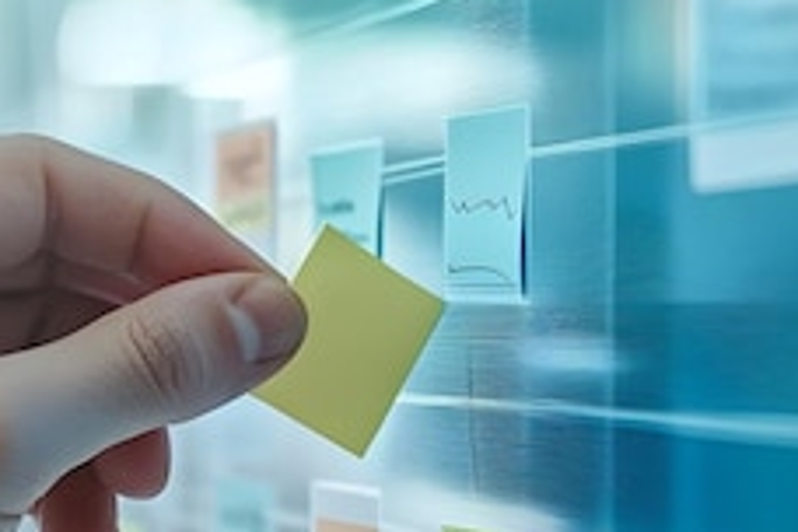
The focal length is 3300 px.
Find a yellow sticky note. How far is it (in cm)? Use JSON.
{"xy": [351, 344], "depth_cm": 75.2}
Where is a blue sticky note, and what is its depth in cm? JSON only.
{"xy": [488, 204], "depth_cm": 74.2}
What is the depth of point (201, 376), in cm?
69.8
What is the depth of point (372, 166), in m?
0.803
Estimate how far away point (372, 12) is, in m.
0.811
